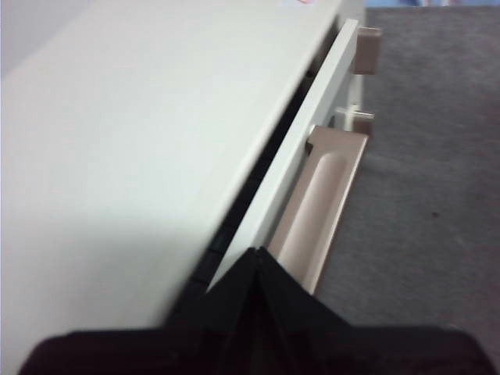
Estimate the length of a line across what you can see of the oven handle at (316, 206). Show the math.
True size ≈ 2.2 cm
Opposite edges: (290, 197), (340, 215)
Size in the image = sqrt((340 - 290)^2 + (215 - 197)^2) = 53 px
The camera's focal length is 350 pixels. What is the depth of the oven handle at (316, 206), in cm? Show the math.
Distance = focal length * true size / size in the image = 350 * 2.2 / 53 = 14.5 cm
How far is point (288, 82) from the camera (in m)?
0.18
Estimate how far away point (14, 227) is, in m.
0.16
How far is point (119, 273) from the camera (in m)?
0.14
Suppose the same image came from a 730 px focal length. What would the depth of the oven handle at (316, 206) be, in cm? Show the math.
Distance = focal length * true size / size in the image = 730 * 2.2 / 53 = 30.3 cm
